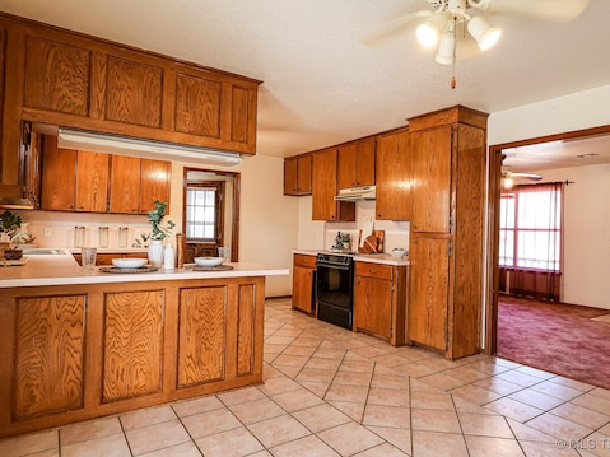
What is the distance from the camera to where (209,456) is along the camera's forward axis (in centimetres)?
215

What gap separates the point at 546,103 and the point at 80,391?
4.19 metres

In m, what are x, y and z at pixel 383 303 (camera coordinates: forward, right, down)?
(4.31, 0.87, 0.82)

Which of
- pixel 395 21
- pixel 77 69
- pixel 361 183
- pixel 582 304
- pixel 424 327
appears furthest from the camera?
pixel 582 304

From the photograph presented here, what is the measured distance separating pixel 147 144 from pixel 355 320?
2983 mm

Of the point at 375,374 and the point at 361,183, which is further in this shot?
the point at 361,183

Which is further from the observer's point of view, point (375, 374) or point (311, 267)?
point (311, 267)

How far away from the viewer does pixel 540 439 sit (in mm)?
2240

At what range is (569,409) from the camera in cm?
264

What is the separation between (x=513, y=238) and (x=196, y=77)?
6751 millimetres

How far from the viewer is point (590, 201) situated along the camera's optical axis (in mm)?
6357

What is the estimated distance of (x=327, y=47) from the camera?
2.67 m

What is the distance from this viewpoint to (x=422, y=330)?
4.01 metres

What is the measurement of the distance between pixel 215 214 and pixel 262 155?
1.75m

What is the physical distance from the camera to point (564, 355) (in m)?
3.84

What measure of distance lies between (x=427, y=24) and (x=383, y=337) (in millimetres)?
3330

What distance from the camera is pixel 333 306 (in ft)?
16.7

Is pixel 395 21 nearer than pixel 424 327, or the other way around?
pixel 395 21

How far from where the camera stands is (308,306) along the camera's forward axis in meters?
5.59

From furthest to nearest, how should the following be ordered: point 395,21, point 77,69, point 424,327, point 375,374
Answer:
point 424,327 → point 375,374 → point 77,69 → point 395,21

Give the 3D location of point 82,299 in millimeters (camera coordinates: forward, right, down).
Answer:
(2546, -1325, 429)

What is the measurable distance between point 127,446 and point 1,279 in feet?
3.66

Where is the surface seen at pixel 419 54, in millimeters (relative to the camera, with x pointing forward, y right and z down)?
(2681, 789, -1194)
